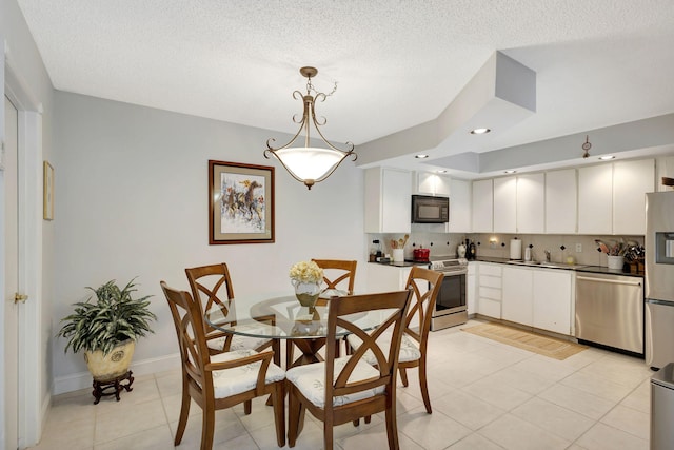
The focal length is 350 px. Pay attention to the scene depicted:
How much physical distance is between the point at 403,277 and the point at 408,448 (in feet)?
7.96

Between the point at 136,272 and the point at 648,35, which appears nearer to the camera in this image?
the point at 648,35

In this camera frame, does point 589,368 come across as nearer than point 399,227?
Yes

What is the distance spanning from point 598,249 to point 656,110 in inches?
73.1

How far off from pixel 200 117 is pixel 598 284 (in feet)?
14.9

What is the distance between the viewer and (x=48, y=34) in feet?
6.56

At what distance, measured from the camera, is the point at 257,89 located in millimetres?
2727

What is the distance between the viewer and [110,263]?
299 cm

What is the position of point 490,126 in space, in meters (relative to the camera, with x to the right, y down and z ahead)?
(1.18, -0.75, 2.70)

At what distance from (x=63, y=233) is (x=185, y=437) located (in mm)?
1873

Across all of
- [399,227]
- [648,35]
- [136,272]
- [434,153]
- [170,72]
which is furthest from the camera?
[399,227]

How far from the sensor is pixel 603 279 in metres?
3.81

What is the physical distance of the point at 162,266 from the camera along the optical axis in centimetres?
323

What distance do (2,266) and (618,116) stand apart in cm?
458

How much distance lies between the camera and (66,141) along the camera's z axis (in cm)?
282

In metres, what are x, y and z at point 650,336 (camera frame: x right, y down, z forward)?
(2.98, 1.06, 3.33)

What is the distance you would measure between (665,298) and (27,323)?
503 centimetres

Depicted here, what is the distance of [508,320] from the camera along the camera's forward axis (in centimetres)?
475

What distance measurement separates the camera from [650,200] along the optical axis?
3328mm

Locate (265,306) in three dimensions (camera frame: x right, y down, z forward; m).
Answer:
(-0.54, 0.62, 2.67)

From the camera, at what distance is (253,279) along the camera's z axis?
12.2 feet

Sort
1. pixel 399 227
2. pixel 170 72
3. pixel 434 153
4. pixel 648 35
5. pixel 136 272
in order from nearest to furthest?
pixel 648 35 → pixel 170 72 → pixel 136 272 → pixel 434 153 → pixel 399 227
